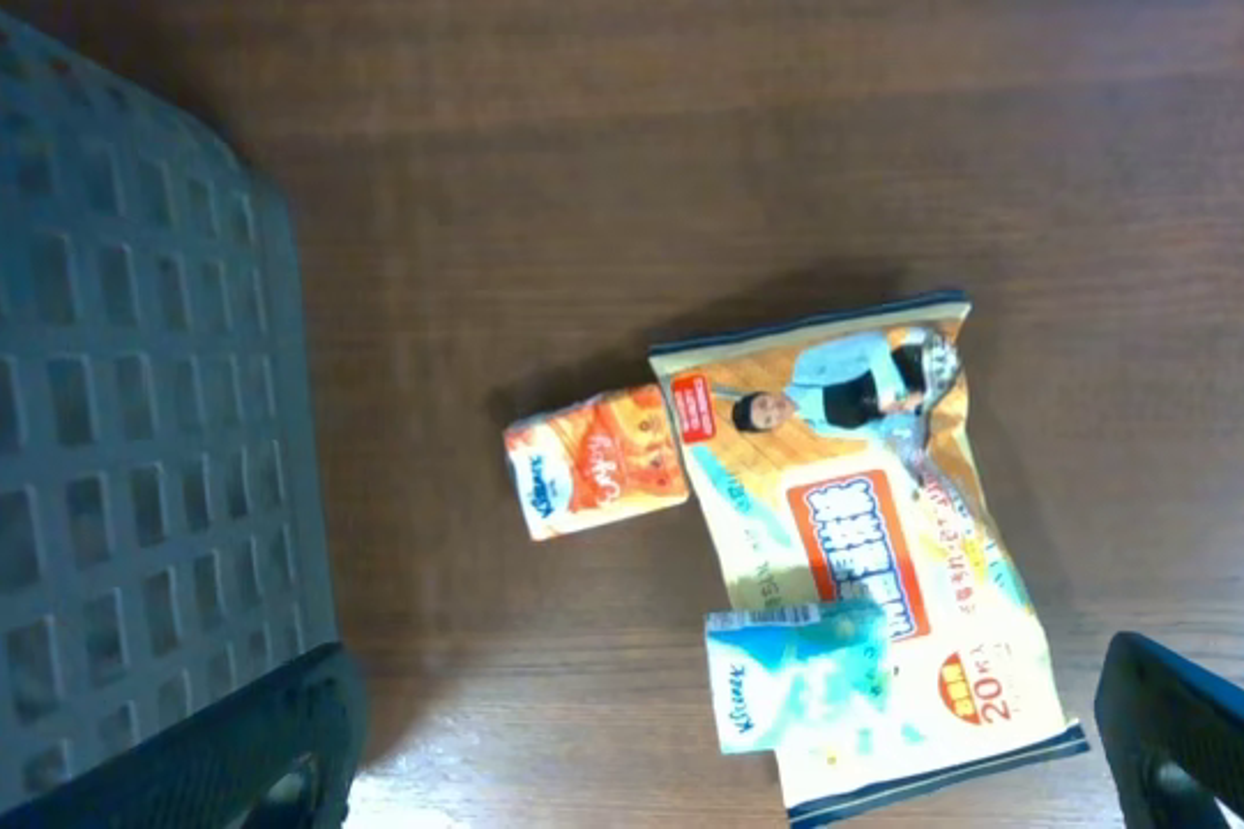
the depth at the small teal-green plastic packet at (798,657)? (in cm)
approx. 29.6 centimetres
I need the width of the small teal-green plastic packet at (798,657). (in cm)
approx. 7.1 centimetres
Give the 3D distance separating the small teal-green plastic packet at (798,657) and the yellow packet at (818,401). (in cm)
approx. 10.2 centimetres
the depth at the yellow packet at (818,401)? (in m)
approx. 0.304 metres
